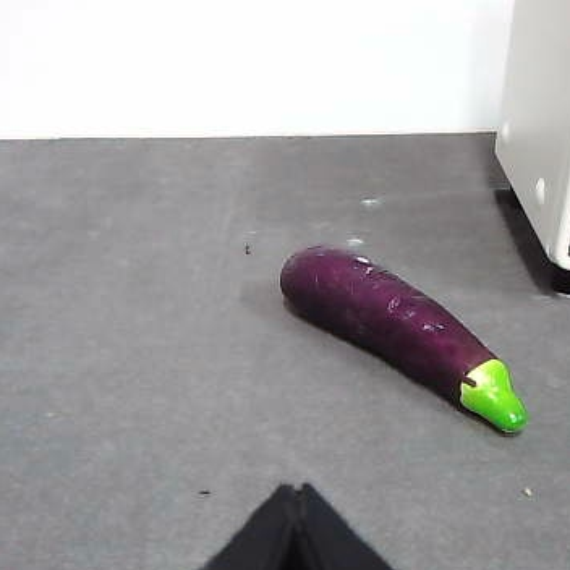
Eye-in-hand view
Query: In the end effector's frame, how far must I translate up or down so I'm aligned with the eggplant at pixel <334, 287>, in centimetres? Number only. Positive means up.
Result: -2.9
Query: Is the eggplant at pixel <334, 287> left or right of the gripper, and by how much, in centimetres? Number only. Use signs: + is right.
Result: +2.0
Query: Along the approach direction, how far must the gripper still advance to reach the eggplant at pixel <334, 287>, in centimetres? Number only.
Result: 27.4
